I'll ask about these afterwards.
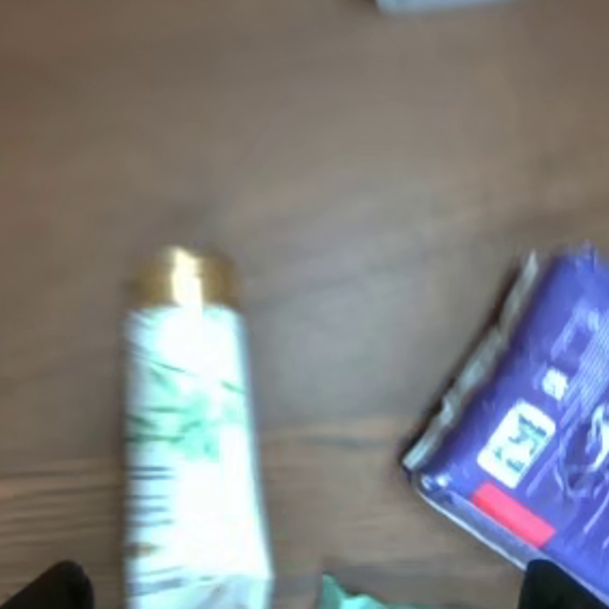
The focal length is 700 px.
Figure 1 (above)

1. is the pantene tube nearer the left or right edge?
left
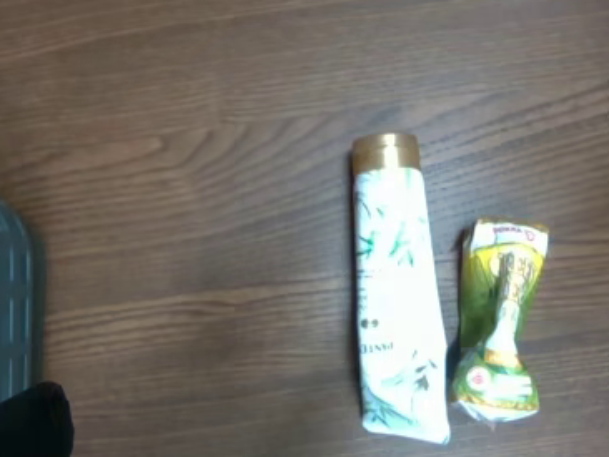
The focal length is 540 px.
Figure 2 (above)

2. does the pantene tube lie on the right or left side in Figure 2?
right
